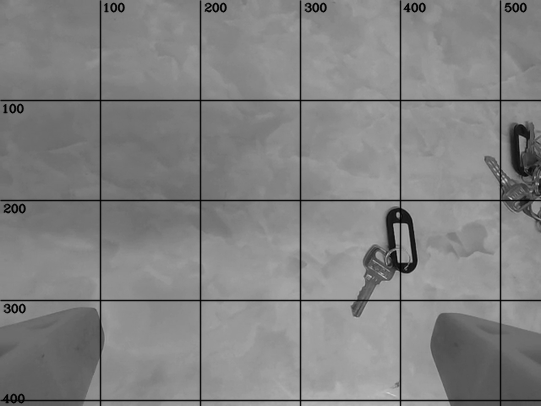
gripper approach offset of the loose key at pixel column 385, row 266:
0.13 m
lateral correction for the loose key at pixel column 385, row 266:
Right
